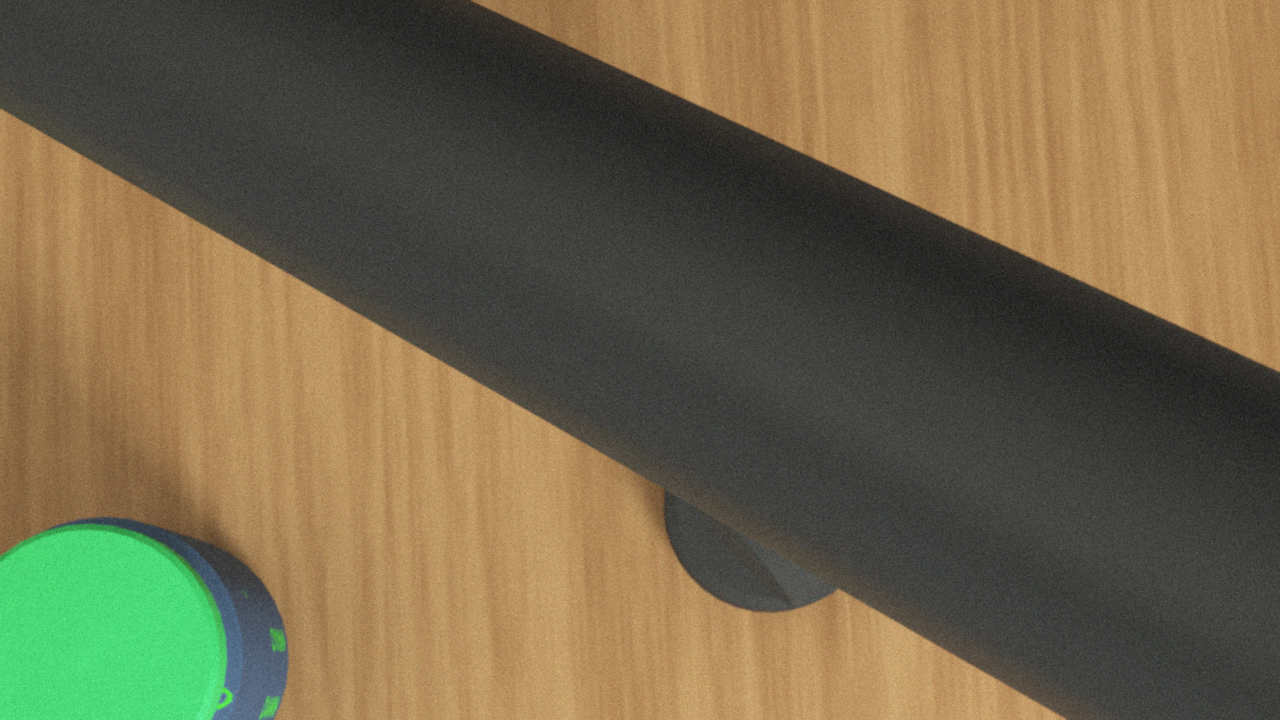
Measured in 3D, the distance from the spot at (29, 594) to the spot at (179, 416) is 13.0 cm.
Measured from the camera, the spot at (179, 416) is 73.2 cm away.
In the real scene, the spot at (203, 632) and the spot at (868, 1) are separated by 34.0 cm, point to point.
The spot at (185, 544) is at a depth of 63.5 cm.
In this photo, of the spot at (696, 582) and the spot at (203, 632), the one closer to the camera is the spot at (203, 632).
